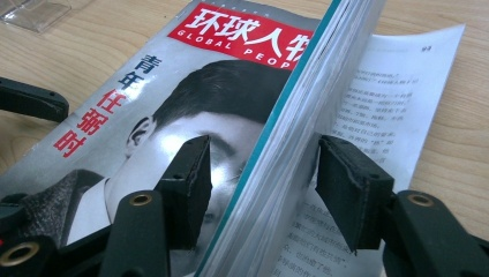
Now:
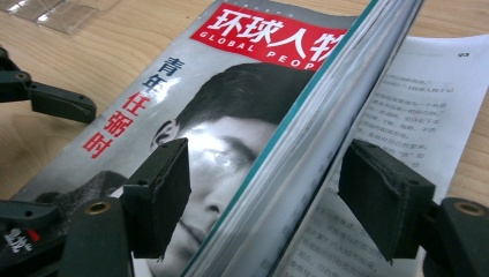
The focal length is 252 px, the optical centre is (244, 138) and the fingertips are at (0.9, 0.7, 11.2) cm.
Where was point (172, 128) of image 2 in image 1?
[149, 125]
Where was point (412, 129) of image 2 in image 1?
[382, 119]
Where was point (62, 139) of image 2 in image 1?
[31, 138]
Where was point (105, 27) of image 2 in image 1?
[79, 25]
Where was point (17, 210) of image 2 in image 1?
out of view
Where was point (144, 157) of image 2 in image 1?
[121, 154]
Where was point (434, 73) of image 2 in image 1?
[400, 67]
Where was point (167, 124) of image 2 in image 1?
[144, 120]
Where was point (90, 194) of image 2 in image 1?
[61, 194]
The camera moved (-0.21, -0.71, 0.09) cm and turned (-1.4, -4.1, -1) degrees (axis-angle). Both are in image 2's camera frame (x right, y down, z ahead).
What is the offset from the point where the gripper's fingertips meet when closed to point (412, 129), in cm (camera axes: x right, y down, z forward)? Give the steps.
Same point in image 1: (382, 119)
Lens distortion: small, but the shift is too small to rely on once the turn is undone
Estimated depth ≈ 13.5 cm
Right of the camera = (x − centre x) × depth ÷ focal length = (412 − 244) × 13.5 ÷ 252 = 9.0 cm
Down from the camera = (y − centre y) × depth ÷ focal length = (129 − 138) × 13.5 ÷ 252 = -0.5 cm
Offset = (right, down, depth) − fingertips = (9.0, -0.5, 13.5) − (0.9, 0.7, 11.2) = (8.1, -1.2, 2.3) cm
Between the fingers? no
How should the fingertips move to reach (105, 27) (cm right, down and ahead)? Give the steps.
Same point in image 1: (79, 25)
Lens distortion: small
Corrected for the turn = (79, 25) rotated by (1.4, 4.1, 1) degrees = (104, 20)
Disparity in y = 20 − 27 = -7 px, too small to triangulate
Estimated depth ≈ 26.7 cm
Right of the camera ≈ -14.9 cm
Down from the camera ≈ -11.9 cm
Offset = (right, down, depth) − fingertips = (-14.9, -11.9, 26.7) − (0.9, 0.7, 11.2) = (-15.8, -12.6, 15.5) cm
Between the fingers? no
